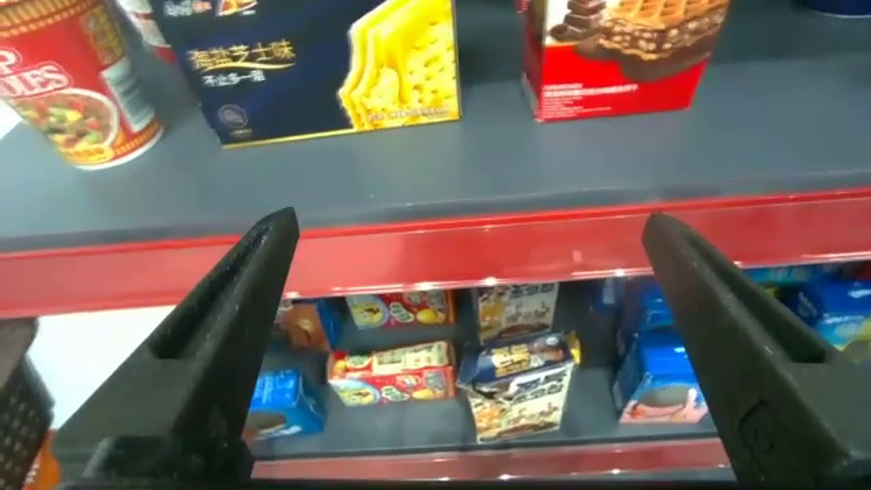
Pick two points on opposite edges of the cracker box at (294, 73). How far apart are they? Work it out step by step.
Real size ~ 16.0 cm
Endpoints: (185, 73), (456, 73)
Size in pixels = 456 - 185 = 271 px
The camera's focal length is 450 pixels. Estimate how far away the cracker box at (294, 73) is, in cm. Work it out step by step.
Distance from the camera = focal length * real size / size in pixels = 450 * 16.0 / 271 = 26.6 cm
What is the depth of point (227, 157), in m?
0.29
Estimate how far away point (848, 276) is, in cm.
50.1
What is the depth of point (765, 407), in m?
0.08
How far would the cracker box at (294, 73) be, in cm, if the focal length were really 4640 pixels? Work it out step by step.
Distance from the camera = focal length * real size / size in pixels = 4640 * 16.0 / 271 = 273.9 cm
